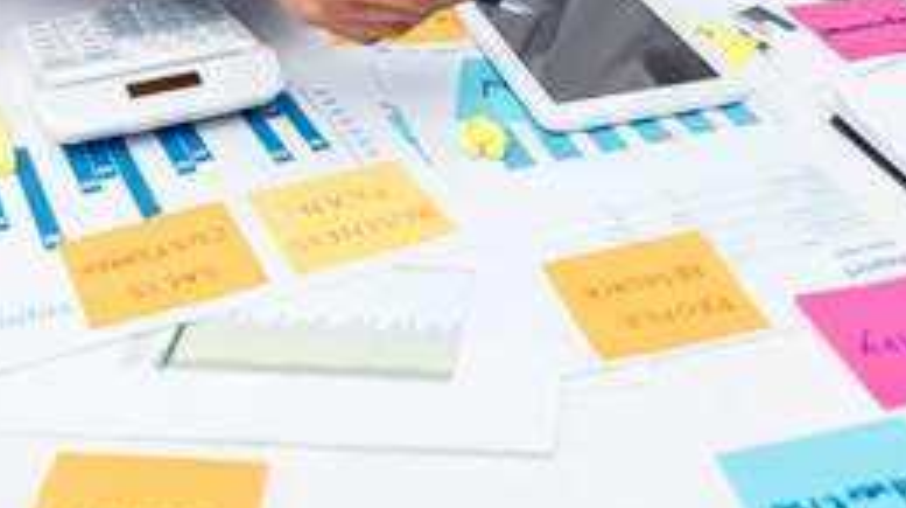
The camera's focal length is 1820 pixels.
Report the depth value at the tablet seen at (x=596, y=54).
It's about 0.776 m away.
Estimate the distance from the camera to the white calculator seen at (x=145, y=68).
That's 0.735 m.
Which is farther away in this picture, the spot at (x=204, y=387) or the spot at (x=453, y=54)?
The spot at (x=453, y=54) is more distant.
What's the camera depth reading for the spot at (x=187, y=425)?
Around 0.569 m.
